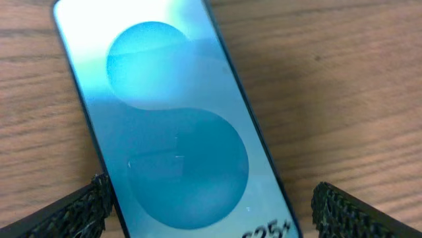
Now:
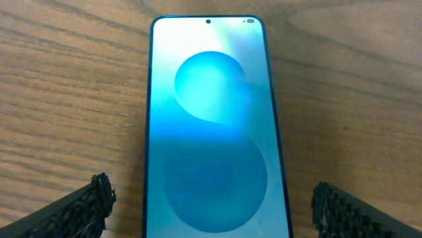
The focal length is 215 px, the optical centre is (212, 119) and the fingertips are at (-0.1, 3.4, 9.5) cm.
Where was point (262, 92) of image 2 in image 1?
[214, 54]
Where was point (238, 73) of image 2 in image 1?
[179, 40]
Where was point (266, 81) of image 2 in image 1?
[214, 40]
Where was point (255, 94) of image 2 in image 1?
[205, 59]
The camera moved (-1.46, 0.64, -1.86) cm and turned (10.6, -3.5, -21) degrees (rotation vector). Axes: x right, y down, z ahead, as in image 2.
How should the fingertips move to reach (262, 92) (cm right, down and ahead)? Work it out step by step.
In image 1: (214, 54)
Lens distortion: small
Without the rotation = (214, 54) rotated by (-10.6, 3.5, 21) degrees = (242, 102)
Disparity in x = 242 - 262 = -20 px
Pixels from centre = 242 - 212 = 30 px
Depth = (focal length · move right - pixels from centre · move ahead) / disparity = (215 · (-1.46) - 30 · (-1.86)) / (-20) = (-313.9 - (-55.8)) / (-20) = -258.1 / (-20) = 12.9 cm
Right of the camera = (x - centre x) · depth / focal length = (262 - 212) · 12.9 / 215 = 3.0 cm
Down from the camera = (y - centre y) · depth / focal length = (92 - 119) · 12.9 / 215 = -1.6 cm
From the fingertips = (right, down, depth) - fingertips = (3.0, -1.6, 12.9) - (-0.1, 3.4, 9.5) = (3.1, -5.0, 3.4) cm
Between the fingers? no
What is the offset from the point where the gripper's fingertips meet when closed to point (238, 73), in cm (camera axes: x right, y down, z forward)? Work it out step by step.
In image 1: (179, 40)
Lens distortion: small
Without the rotation = (179, 40) rotated by (-10.6, 3.5, 21) degrees = (215, 78)
Disparity in x = 215 - 238 = -23 px
Pixels from centre = 215 - 212 = 3 px
Depth = (focal length · move right - pixels from centre · move ahead) / disparity = (215 · (-1.46) - 3 · (-1.86)) / (-23) = (-313.9 - (-5.58)) / (-23) = -308.32 / (-23) = 13.4 cm
Right of the camera = (x - centre x) · depth / focal length = (238 - 212) · 13.4 / 215 = 1.6 cm
Down from the camera = (y - centre y) · depth / focal length = (73 - 119) · 13.4 / 215 = -2.9 cm
From the fingertips = (right, down, depth) - fingertips = (1.6, -2.9, 13.4) - (-0.1, 3.4, 9.5) = (1.7, -6.3, 3.9) cm
Between the fingers? no
